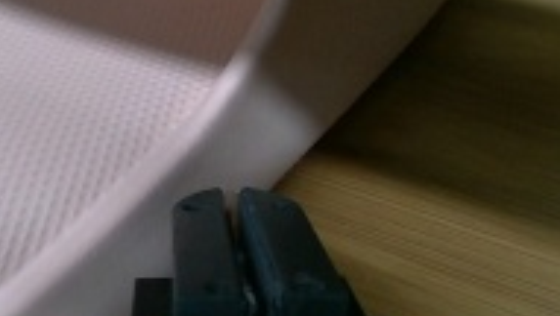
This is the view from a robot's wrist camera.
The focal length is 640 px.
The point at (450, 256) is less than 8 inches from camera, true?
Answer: yes
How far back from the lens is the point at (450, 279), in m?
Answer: 0.132 metres
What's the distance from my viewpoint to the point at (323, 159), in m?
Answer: 0.151 metres
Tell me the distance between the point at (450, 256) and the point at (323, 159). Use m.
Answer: 0.035 metres
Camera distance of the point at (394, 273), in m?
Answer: 0.132 metres
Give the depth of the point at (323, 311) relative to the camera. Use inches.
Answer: 2.9 inches
